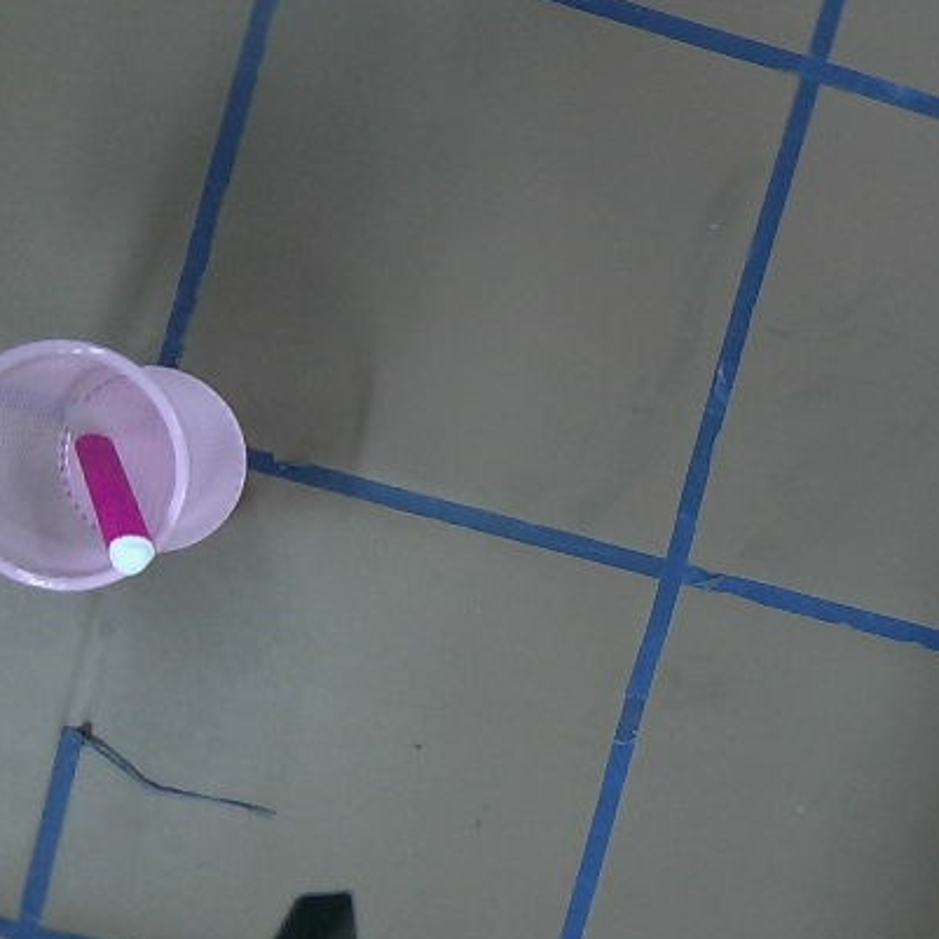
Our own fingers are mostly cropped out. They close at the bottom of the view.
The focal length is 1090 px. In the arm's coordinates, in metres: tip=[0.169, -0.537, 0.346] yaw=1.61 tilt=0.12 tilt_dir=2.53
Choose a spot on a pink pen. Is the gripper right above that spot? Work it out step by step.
Pink pen: pixel (122, 530)
Going straight down, the gripper lands at: (575, 631)
Offset right in the picture ≈ -0.165 m
Offset up in the picture ≈ 0.056 m
Picture right, in the arm's axes = (cos(yaw), sin(yaw)) = (cos(1.61), sin(1.61)) = (-0.039, 0.999)
Picture up, in the arm's axes = (-sin(yaw), cos(yaw)) = (-0.999, -0.039)
Move = offset right · picture right + offset up · picture up = -0.165 · (-0.039, 0.999) + 0.056 · (-0.999, -0.039) = (-0.050, -0.167) m
Goal = tip + move = (0.169, -0.537) + (-0.050, -0.167) = (0.119, -0.704) m
Length of the move = √((-0.050)² + (-0.167)²) = 0.174 m
Lined up (within 0.02 m)? 0.174 ≥ 0.02, so no
